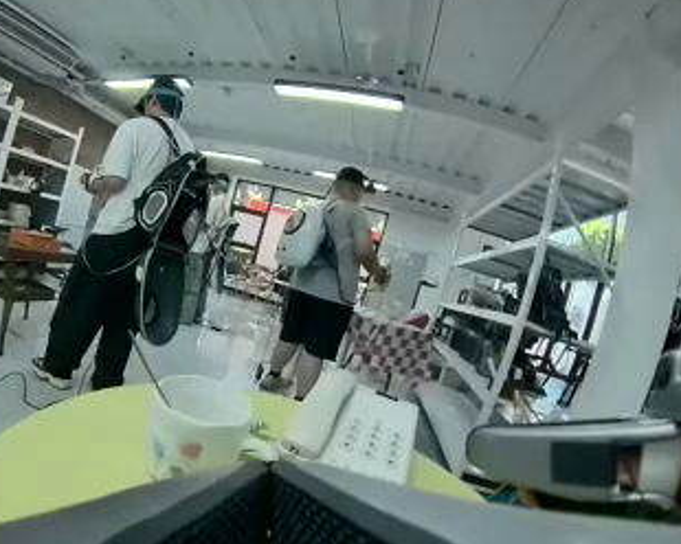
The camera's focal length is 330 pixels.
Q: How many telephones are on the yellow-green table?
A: One
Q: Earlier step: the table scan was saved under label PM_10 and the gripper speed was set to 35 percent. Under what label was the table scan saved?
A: The table scan was saved under the label PM_10.
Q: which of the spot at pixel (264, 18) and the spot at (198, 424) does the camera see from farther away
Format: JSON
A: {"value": "spot at pixel (264, 18)"}
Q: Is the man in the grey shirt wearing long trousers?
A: No, he is wearing shorts.
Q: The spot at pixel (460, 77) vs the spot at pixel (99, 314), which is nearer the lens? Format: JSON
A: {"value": "spot at pixel (99, 314)"}
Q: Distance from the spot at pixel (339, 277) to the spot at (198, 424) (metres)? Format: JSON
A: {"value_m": 1.74}
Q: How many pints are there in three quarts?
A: There are six pints in three quarts.
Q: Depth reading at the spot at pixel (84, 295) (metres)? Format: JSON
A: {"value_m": 1.16}
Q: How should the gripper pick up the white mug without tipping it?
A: Grip it gently and keep it upright
